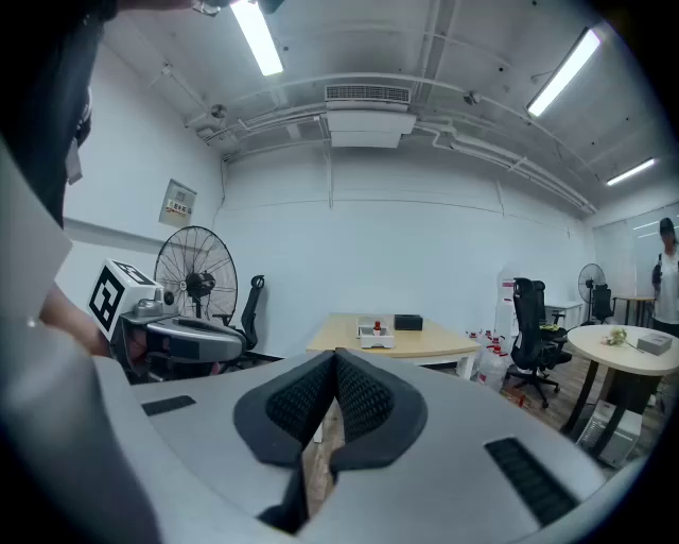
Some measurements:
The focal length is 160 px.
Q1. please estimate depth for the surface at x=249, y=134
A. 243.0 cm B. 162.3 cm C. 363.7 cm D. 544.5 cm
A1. B

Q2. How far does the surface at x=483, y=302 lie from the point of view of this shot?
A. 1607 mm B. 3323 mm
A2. A

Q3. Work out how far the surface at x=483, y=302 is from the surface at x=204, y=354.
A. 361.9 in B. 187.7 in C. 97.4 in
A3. C

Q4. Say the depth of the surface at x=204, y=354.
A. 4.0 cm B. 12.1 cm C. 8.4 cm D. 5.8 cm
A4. B

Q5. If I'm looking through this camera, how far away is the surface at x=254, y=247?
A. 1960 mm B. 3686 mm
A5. A

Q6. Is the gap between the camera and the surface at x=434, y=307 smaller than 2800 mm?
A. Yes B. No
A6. A

